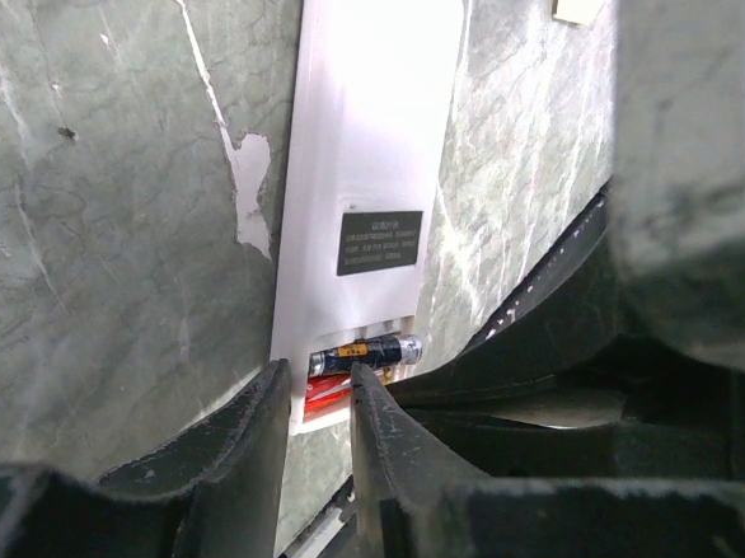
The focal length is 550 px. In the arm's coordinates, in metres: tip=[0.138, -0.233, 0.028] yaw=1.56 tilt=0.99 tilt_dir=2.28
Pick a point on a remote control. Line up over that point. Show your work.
Remote control: at (370, 141)
Spot straight below the gripper: (300, 365)
Offset right in the image ~ 0.023 m
Offset up in the image ~ 0.060 m
Image right, in the arm's axes = (cos(yaw), sin(yaw)) = (cos(1.56), sin(1.56)) = (0.011, 1.000)
Image up, in the arm's axes = (-sin(yaw), cos(yaw)) = (-1.000, 0.011)
Move = offset right * image right + offset up * image up = 0.023 * (0.011, 1.000) + 0.060 * (-1.000, 0.011) = (-0.060, 0.024) m
New position = tip + move = (0.138, -0.233) + (-0.060, 0.024) = (0.078, -0.209) m
Length of the move = sqrt((-0.060)**2 + 0.024**2) = 0.065 m
Lined up before the move (within 0.02 m)? 0.065 >= 0.02, so no
